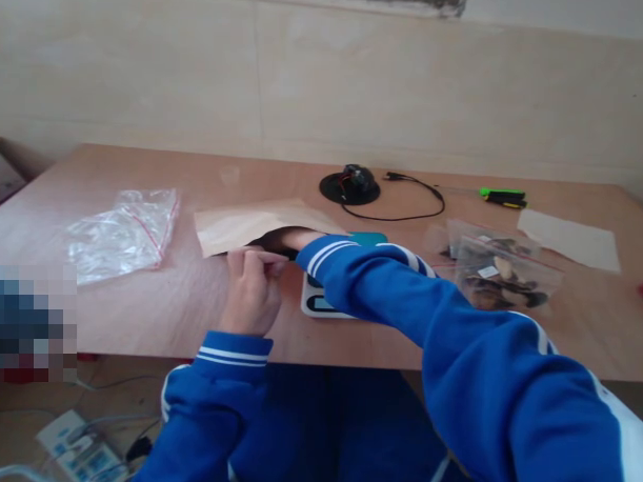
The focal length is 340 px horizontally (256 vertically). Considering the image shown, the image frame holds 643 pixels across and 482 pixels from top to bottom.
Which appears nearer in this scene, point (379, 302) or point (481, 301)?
point (379, 302)

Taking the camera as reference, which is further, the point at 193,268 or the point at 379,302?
the point at 193,268

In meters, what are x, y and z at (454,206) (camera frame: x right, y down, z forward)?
(0.264, -0.094, 0.652)

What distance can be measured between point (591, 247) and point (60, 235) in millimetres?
897

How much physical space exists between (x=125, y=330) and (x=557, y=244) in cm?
70.1

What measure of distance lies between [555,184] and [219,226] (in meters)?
0.75

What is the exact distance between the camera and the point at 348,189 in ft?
2.12

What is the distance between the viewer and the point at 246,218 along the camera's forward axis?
0.41 meters

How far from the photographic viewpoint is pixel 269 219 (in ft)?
1.30

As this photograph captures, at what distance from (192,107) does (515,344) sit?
67.7 centimetres

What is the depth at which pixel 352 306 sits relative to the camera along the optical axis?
1.048 ft

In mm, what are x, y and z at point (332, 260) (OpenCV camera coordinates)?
(11, 23, 321)

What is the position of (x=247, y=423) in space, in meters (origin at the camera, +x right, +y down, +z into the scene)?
(-0.065, 0.214, 0.337)

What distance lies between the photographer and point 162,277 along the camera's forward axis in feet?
1.65

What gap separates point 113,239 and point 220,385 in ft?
1.18

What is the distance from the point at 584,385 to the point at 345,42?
2.007ft

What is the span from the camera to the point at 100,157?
711mm

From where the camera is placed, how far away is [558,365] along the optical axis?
212 millimetres

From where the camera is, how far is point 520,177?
0.74 metres

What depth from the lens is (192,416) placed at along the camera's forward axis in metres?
0.30
